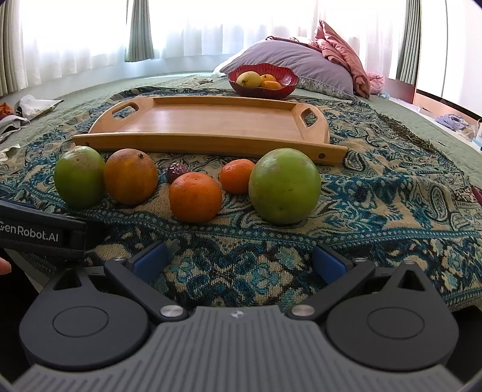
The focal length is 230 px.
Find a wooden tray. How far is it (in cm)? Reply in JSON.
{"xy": [218, 125], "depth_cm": 33.6}
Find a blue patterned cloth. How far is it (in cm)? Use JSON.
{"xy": [397, 202], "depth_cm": 18.6}
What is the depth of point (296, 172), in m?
0.15
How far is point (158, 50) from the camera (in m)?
1.56
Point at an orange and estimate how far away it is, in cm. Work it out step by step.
Position in the image: (195, 194)
Endpoints: (169, 197), (222, 197)
Apparent size = 222 - 169 = 53 px
Real size: about 3.9 cm
Depth = focal length * real size / apparent size = 230 * 3.9 / 53 = 16.9 cm
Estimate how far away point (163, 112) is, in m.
0.41
